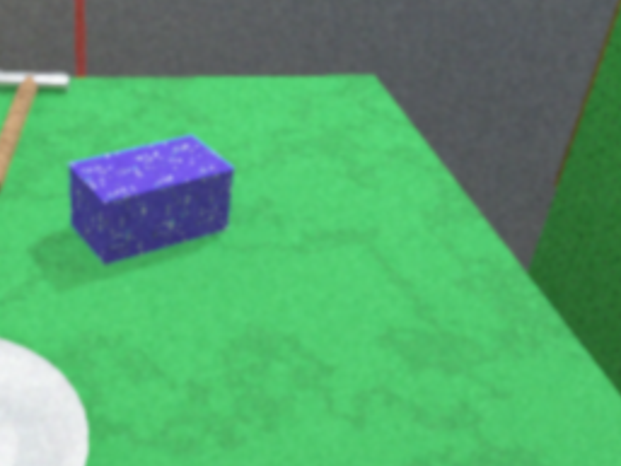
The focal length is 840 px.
quick check: the surface at (x=15, y=114) or the surface at (x=83, y=433) closer to cam?
The surface at (x=83, y=433).
please estimate depth for the hammer at (x=18, y=119)
Roughly 104.5 cm.
Depth reading at the box at (x=151, y=199)?
Roughly 83.9 cm.
Next: the surface at (x=211, y=175) or the surface at (x=22, y=353), which is closer to the camera?
The surface at (x=22, y=353).
